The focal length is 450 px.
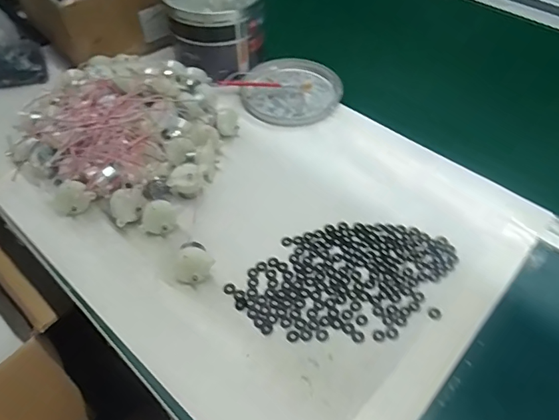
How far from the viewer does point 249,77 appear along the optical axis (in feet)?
2.012

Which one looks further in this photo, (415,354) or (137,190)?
(137,190)

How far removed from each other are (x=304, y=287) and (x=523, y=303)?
19.2cm

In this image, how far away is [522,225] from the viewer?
0.450 metres

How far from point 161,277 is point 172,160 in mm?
139

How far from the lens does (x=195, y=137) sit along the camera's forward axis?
1.651 feet

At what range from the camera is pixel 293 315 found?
39.2cm

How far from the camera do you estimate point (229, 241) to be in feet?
1.455

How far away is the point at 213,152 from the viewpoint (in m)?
0.510

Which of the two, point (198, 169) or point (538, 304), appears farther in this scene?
point (198, 169)

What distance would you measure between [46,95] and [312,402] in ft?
1.482

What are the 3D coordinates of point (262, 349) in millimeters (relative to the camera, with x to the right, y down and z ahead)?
(-14, 113, 372)

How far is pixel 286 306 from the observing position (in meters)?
0.398

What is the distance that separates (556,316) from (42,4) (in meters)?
0.770

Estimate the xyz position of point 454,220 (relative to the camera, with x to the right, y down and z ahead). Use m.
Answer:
(0.176, 0.010, 0.456)

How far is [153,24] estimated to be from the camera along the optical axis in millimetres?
635

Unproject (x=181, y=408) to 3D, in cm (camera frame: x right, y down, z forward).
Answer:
(-7.4, 14.9, 34.4)

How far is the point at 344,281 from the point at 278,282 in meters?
0.060

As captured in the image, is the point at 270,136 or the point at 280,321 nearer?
the point at 280,321

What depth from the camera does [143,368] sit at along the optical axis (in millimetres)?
362

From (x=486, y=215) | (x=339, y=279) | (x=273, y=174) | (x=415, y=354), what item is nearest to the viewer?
(x=415, y=354)

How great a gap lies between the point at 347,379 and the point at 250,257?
0.139 meters

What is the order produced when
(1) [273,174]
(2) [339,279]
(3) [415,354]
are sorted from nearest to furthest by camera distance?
1. (3) [415,354]
2. (2) [339,279]
3. (1) [273,174]
